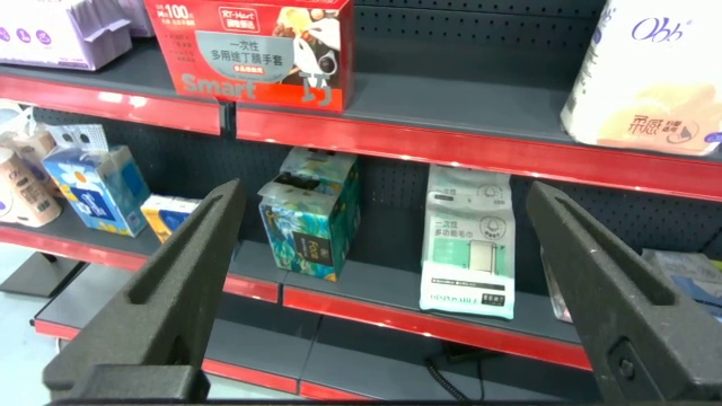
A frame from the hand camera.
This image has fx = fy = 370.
Measured from the camera, the point at <685, 272> is 71.1 centimeters away.
Weighing the point at <372, 293> against the point at <404, 88> for camera distance, the nearer is the point at <404, 88>.
Seen from the camera, the point at <139, 49> lies at a depth of 58.4 centimeters.
The distance between the lens and the point at <615, 77> is 36.0 centimeters.
The distance between the camera and the point at <516, 42> comes out to 58.6 centimeters.
